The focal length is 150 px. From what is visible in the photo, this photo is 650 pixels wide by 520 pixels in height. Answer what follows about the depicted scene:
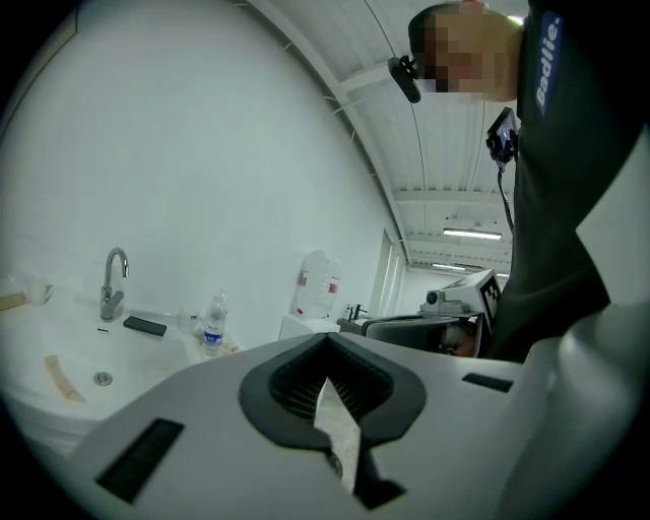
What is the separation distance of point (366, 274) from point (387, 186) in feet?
4.653

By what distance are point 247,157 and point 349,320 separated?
1.732 metres

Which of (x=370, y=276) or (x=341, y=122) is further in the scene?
(x=370, y=276)

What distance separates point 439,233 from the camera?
338.6 centimetres

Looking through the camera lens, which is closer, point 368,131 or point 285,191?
point 285,191

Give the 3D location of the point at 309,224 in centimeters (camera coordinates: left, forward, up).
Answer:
(11.6, 111.6, 25.2)

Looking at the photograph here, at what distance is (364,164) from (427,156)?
0.866 m

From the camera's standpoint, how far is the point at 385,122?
4.368ft

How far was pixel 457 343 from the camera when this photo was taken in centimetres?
14.1

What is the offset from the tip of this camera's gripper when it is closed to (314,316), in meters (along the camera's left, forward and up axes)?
(0.078, 0.867, -0.329)

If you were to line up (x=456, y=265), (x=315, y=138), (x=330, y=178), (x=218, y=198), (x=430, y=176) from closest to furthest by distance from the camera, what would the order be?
(x=218, y=198)
(x=315, y=138)
(x=330, y=178)
(x=430, y=176)
(x=456, y=265)

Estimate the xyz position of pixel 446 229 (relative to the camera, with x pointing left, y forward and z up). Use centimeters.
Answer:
(-235.6, 249.3, 58.1)

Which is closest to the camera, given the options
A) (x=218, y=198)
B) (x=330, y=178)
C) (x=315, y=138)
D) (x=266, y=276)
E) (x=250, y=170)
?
(x=218, y=198)

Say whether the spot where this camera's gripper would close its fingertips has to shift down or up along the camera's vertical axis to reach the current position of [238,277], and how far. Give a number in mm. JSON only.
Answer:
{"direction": "down", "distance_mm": 44}

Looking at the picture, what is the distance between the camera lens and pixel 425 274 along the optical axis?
4.716 metres

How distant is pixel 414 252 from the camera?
466.3 cm

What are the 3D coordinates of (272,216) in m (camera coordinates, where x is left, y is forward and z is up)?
(0.306, 0.854, 0.247)

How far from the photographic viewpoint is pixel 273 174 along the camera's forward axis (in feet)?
2.678

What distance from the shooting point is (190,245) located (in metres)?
0.526

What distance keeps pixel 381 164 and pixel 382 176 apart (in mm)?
227

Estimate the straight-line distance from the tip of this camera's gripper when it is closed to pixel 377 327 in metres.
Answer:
0.063

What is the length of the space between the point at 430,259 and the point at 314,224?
469.8 cm

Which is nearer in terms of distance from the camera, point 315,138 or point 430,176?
point 315,138

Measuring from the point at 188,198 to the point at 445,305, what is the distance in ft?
2.845

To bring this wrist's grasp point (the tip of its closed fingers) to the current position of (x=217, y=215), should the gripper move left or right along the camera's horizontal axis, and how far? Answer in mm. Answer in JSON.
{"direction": "left", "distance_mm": 500}

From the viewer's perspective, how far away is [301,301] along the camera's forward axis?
39.63 inches

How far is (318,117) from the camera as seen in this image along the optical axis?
40.93 inches
